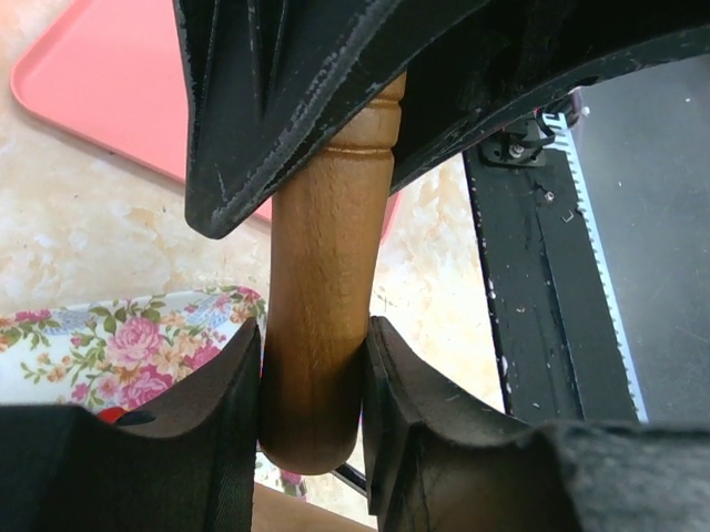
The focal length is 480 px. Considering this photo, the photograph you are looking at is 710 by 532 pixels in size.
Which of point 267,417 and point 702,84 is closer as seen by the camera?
point 267,417

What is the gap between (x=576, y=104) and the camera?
537 mm

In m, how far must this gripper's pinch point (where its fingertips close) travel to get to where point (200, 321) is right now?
0.199

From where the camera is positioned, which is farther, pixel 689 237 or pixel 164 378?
pixel 689 237

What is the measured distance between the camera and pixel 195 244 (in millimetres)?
343

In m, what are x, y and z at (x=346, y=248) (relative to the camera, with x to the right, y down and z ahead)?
(-0.002, -0.004, 0.105)

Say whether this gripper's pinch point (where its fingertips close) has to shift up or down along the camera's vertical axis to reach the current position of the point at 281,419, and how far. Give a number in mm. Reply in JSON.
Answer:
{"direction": "down", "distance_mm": 19}

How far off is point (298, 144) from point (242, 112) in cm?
1.6

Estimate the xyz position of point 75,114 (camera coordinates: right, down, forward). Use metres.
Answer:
(-0.210, -0.114, 0.343)

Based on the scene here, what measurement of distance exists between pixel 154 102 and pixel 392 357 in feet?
1.128

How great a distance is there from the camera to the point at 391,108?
99 millimetres

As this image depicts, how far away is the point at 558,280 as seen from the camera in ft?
1.428

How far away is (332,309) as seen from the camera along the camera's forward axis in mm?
109

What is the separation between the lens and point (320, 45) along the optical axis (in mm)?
79

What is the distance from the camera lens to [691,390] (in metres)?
0.440

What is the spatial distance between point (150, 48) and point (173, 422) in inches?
15.97

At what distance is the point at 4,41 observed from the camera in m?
0.349

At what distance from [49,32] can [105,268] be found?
7.95 inches

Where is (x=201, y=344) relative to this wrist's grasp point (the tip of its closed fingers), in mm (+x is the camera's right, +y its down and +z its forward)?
(-93, 34, 169)

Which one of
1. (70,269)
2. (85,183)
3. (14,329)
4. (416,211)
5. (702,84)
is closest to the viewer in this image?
(14,329)

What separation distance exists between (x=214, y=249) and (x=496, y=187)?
266 mm

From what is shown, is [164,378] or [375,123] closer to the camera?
[375,123]

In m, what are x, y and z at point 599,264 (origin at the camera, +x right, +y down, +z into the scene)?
(0.225, -0.001, 0.461)

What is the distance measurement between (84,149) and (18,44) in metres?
0.107

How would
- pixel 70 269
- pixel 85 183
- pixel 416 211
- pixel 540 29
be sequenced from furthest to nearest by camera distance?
pixel 416 211, pixel 85 183, pixel 70 269, pixel 540 29

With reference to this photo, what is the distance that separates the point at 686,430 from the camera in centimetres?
3.5

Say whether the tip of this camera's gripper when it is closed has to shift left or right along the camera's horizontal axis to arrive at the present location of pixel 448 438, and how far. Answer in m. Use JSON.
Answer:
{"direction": "right", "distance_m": 0.022}
